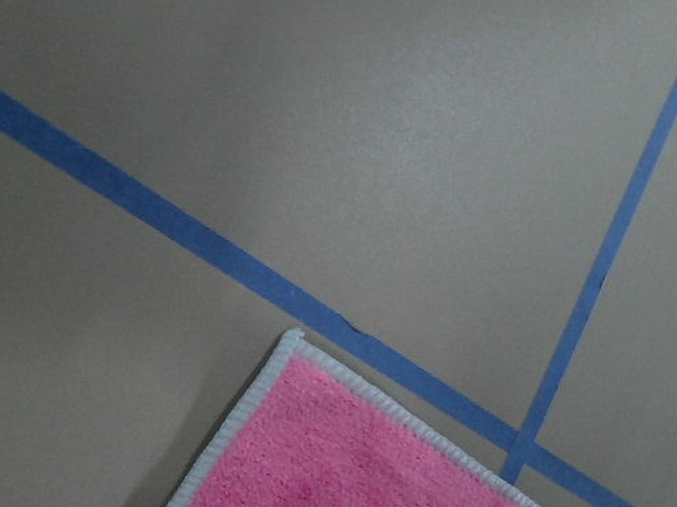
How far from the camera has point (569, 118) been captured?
0.283 m

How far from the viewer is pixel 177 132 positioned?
208 mm

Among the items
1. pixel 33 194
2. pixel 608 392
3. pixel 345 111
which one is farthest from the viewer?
pixel 608 392

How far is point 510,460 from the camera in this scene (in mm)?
268

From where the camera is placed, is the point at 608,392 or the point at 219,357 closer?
the point at 219,357

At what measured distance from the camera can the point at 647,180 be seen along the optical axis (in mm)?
305

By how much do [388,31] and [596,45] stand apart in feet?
0.355

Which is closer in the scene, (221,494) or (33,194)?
(33,194)

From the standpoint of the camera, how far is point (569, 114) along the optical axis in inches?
11.15

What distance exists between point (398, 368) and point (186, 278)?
0.090 meters

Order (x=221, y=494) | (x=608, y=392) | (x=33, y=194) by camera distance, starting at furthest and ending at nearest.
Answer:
(x=608, y=392)
(x=221, y=494)
(x=33, y=194)

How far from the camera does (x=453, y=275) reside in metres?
0.256

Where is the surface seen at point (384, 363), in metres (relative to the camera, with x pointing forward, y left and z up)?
(0.242, -0.018, -0.043)

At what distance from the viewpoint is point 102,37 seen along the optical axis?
19.9cm

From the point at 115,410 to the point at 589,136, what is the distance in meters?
0.229

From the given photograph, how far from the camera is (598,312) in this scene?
0.291m

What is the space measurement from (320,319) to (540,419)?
115 millimetres

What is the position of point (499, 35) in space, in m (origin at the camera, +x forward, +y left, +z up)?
(0.267, -0.067, 0.091)

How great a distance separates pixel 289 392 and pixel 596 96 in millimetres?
193

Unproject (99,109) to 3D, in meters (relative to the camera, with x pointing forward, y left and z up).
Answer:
(0.198, 0.075, 0.046)

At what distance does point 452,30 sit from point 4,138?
6.72 inches

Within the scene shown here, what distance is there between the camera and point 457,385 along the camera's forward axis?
0.257 m

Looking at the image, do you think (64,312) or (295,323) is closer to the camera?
(64,312)
